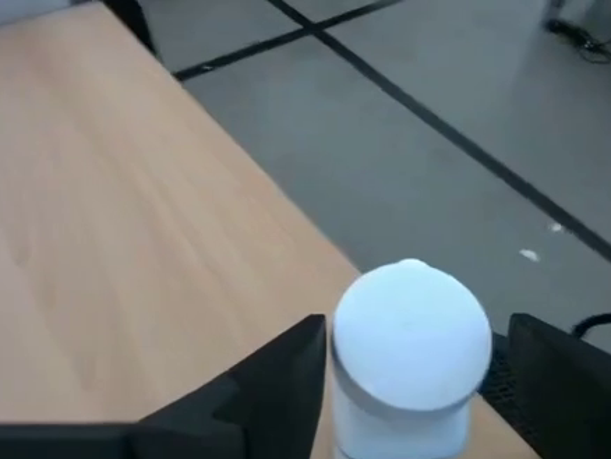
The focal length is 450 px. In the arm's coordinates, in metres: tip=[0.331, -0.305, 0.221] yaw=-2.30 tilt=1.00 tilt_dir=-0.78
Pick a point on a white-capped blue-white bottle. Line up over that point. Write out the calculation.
White-capped blue-white bottle: pixel (410, 366)
Where the gripper would land: (416, 331)
Offset right in the image ≈ -0.003 m
Offset up in the image ≈ -0.009 m
Image right, in the arm's axes = (cos(yaw), sin(yaw)) = (cos(-2.30), sin(-2.30)) = (-0.666, -0.746)
Image up, in the arm's axes = (-sin(yaw), cos(yaw)) = (0.746, -0.666)
Move = offset right × image right + offset up × image up = -0.003 × (-0.666, -0.746) + (-0.009) × (0.746, -0.666) = (-0.005, 0.008) m
Target = tip + move = (0.331, -0.305) + (-0.005, 0.008) = (0.326, -0.297) m
Length of the move = √((-0.005)² + 0.008²) = 0.009 m
Lined up before moving (within 0.02 m)? 0.009 < 0.02, so yes
